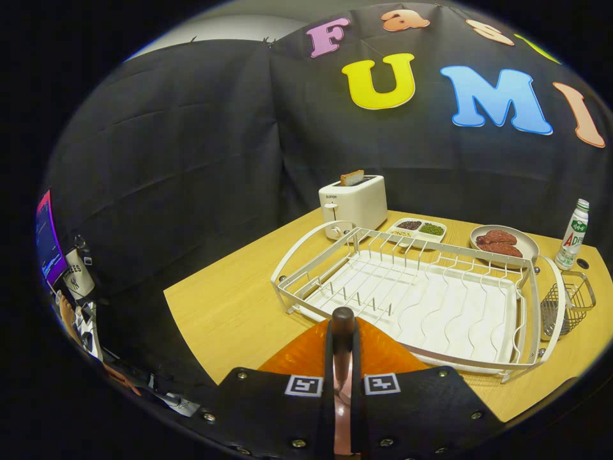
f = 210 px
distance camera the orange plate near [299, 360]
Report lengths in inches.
The depth is 3.4 in.
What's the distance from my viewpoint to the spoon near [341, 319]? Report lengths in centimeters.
Around 10.8 cm.
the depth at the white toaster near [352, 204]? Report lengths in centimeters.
It's about 50.3 cm away.
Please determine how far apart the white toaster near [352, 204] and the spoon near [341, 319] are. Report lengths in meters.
About 0.427 m, straight-line.
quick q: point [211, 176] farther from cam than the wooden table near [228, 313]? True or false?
True
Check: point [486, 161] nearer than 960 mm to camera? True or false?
True
